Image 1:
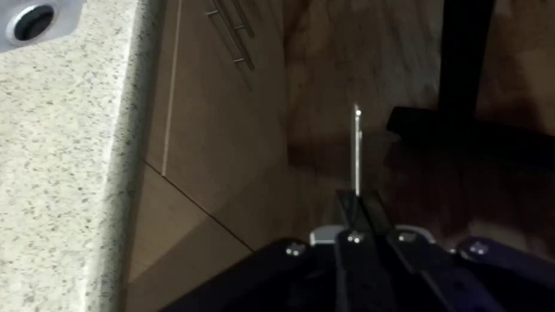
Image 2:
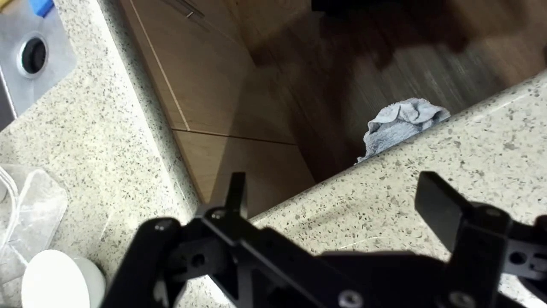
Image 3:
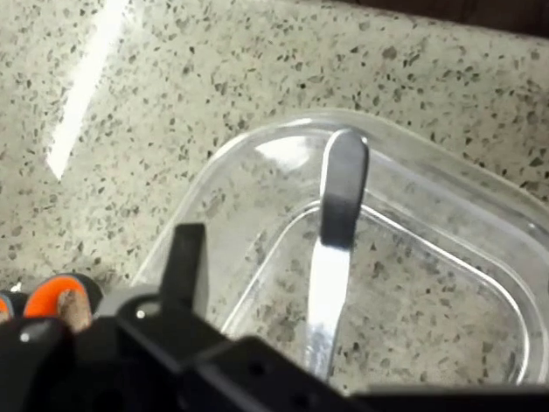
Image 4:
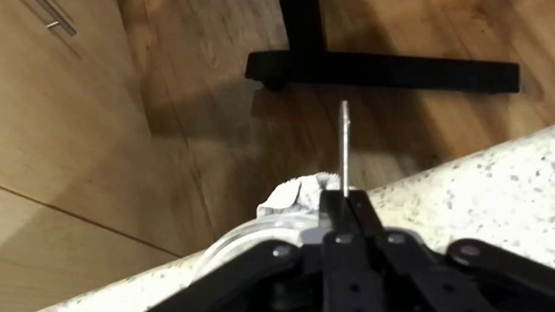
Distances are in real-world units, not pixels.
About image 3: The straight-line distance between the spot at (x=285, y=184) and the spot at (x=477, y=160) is 2.9 inches.
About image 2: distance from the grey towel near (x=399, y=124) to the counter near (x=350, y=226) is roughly 6.2 inches
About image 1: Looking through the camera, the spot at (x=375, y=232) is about 5.3 inches away.
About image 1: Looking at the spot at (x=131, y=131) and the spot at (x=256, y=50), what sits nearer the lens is the spot at (x=131, y=131).
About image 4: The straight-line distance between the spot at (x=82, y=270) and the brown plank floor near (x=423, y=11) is 44.4 inches.
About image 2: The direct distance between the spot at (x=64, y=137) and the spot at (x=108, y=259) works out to 8.0 inches.
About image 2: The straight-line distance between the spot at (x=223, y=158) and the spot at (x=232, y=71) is 16.0 inches.
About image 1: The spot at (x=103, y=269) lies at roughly 14.1 inches from the camera.
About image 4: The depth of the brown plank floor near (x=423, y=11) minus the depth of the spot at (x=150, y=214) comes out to 14.9 inches.
